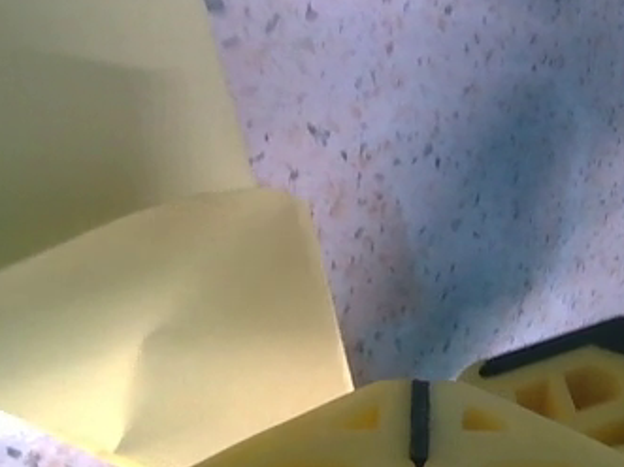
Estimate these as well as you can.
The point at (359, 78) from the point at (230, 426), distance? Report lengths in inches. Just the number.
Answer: 2.7
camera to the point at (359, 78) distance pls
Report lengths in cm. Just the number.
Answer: 14.2
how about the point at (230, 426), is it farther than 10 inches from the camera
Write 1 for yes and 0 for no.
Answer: 0
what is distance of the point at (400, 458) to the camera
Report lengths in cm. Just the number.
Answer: 7.3
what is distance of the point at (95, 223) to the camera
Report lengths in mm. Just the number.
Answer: 111
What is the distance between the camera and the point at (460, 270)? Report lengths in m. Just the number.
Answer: 0.192
